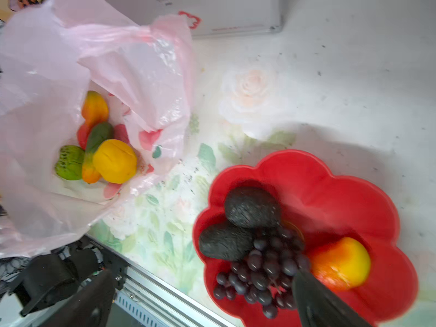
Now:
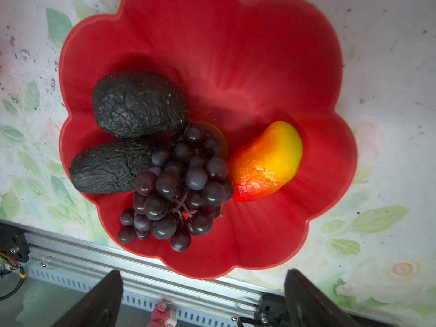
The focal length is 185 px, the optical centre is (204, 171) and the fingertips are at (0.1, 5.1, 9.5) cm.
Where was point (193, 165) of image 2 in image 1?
[285, 256]
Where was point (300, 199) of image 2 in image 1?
[369, 301]
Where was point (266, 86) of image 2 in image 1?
[340, 211]
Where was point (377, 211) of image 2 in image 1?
out of view
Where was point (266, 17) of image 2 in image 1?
[345, 183]
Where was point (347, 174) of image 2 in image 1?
[410, 292]
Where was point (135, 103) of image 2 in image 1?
[254, 211]
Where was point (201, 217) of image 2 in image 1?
[289, 296]
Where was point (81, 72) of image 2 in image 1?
[222, 186]
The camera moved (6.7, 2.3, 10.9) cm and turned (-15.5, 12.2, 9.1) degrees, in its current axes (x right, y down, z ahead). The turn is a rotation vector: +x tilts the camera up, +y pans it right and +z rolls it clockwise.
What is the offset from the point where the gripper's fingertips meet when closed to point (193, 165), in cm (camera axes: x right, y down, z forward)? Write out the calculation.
In image 1: (285, 256)
Lens distortion: small
Corrected for the turn = (285, 256) rotated by (15.5, -12.2, -9.1) degrees = (244, 189)
Disparity in x = 244 - 193 = 51 px
Pixels from centre = 244 - 204 = 40 px
Depth = (focal length * move right - pixels from centre * move ahead) / disparity = (185 * 6.7 - 40 * 10.9) / 51 = (1239.5 - 436) / 51 = 803.5 / 51 = 15.8 cm
Right of the camera = (x - centre x) * depth / focal length = (193 - 204) * 15.8 / 185 = -0.9 cm
Down from the camera = (y - centre y) * depth / focal length = (165 - 171) * 15.8 / 185 = -0.5 cm
Offset = (right, down, depth) - fingertips = (-0.9, -0.5, 15.8) - (0.1, 5.1, 9.5) = (-1.0, -5.6, 6.3) cm
Is that point where the fingertips would close? no
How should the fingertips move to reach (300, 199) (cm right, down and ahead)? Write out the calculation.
In image 1: (369, 301)
Lens distortion: small
Corrected for the turn = (369, 301) rotated by (15.5, -12.2, -9.1) degrees = (306, 207)
Disparity in y = 207 - 199 = 8 px, too small to triangulate
Depth: about 17.1 cm
Right of the camera: about 8.9 cm
Down from the camera: about 2.4 cm
Offset = (right, down, depth) - fingertips = (8.9, 2.4, 17.1) - (0.1, 5.1, 9.5) = (8.8, -2.7, 7.6) cm
Is that point where the fingertips would close? no
